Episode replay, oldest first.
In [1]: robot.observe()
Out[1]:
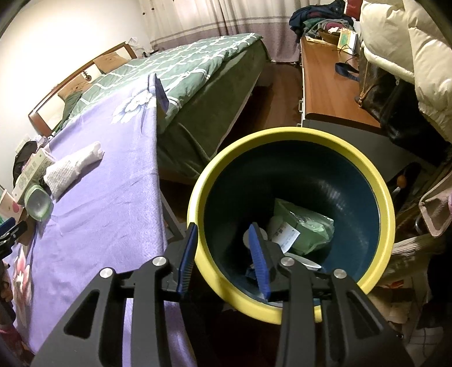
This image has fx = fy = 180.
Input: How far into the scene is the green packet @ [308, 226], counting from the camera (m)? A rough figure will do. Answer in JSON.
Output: {"estimate_m": 0.27}
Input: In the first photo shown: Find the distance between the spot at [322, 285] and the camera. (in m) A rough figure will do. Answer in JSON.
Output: {"estimate_m": 0.06}
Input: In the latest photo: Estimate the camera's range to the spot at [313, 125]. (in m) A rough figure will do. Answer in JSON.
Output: {"estimate_m": 0.46}
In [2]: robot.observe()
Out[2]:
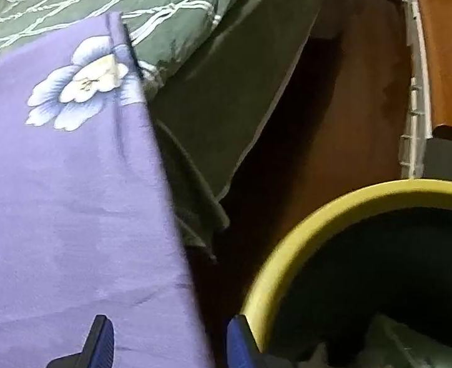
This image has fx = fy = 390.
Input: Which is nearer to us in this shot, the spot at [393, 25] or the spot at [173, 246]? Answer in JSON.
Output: {"estimate": "spot at [173, 246]"}
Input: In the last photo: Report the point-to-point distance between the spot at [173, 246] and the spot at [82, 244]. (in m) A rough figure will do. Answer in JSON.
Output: {"estimate_m": 0.05}
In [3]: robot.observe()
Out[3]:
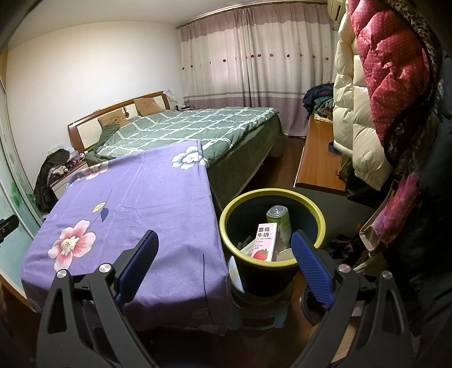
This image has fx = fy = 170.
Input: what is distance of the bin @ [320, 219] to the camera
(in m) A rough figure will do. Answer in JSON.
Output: {"estimate_m": 0.33}
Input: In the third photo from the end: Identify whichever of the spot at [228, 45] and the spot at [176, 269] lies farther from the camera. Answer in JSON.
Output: {"estimate": "spot at [228, 45]"}
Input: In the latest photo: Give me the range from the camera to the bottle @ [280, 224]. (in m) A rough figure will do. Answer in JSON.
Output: {"estimate_m": 0.41}
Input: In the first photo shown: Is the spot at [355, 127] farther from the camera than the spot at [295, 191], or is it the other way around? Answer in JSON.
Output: {"estimate": "spot at [355, 127]"}
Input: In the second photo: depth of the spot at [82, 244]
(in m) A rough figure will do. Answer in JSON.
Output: {"estimate_m": 0.18}
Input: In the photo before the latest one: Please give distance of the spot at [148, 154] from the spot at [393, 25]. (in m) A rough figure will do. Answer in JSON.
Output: {"estimate_m": 2.23}
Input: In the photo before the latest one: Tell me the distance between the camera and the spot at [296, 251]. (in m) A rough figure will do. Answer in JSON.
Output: {"estimate_m": 0.22}
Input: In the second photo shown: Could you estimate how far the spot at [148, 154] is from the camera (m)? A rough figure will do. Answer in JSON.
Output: {"estimate_m": 0.22}
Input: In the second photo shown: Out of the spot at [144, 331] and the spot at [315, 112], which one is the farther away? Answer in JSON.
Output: {"estimate": "spot at [315, 112]"}
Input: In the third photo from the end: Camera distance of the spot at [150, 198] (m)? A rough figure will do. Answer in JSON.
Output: {"estimate_m": 0.14}
